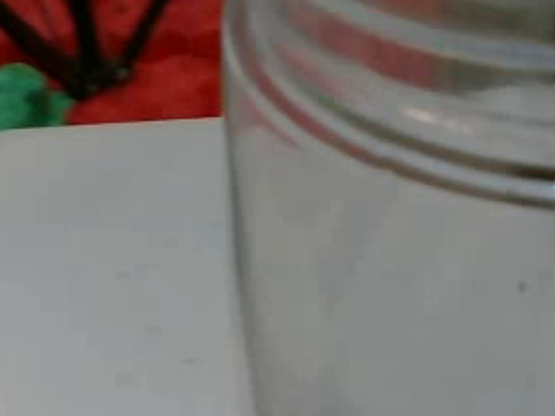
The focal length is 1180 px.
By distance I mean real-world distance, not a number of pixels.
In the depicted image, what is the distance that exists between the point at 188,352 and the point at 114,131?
25.4 centimetres

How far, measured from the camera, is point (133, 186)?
2.529 ft

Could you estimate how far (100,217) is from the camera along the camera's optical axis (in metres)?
0.74

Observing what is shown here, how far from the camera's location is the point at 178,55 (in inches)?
41.11

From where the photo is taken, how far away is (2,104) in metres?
0.99

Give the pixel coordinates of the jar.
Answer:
[509,297]

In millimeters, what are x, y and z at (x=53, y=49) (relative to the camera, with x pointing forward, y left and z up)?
(913, 172, 122)

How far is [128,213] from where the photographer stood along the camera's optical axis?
745 mm

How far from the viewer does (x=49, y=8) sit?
3.672ft

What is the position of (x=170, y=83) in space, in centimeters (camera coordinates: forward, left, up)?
(98.5, 8.8, 10.4)

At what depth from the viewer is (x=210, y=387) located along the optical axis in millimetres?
601

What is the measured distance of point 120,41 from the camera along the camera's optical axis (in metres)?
1.08
